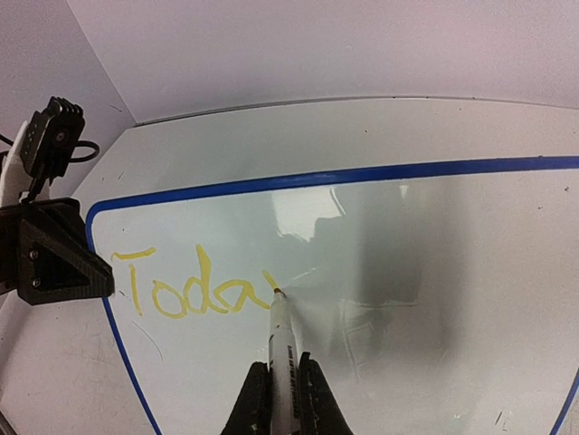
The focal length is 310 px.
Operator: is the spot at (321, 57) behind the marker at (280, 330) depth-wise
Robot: Yes.
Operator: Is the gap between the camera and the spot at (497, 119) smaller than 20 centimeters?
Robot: No.
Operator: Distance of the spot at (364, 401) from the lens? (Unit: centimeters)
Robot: The camera is 15.4 centimeters from the spot at (364, 401).
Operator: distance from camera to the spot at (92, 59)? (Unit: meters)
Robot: Its depth is about 0.658 meters.
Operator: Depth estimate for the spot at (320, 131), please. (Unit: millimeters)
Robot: It's roughly 492 millimeters from the lens.
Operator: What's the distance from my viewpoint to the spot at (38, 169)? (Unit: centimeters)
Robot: 16.5 centimeters, roughly.
